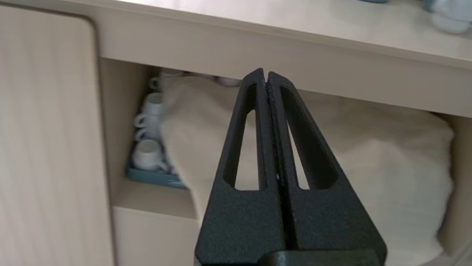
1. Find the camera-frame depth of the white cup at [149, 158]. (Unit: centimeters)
The camera is separated from the white cup at [149, 158] by 85.5 cm.
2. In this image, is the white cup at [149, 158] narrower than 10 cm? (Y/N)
Y
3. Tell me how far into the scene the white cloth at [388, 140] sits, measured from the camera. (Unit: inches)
The z-distance from the camera to the white cloth at [388, 140] is 31.7 in.
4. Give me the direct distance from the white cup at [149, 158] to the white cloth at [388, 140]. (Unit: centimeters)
The white cup at [149, 158] and the white cloth at [388, 140] sit about 55.6 cm from each other.
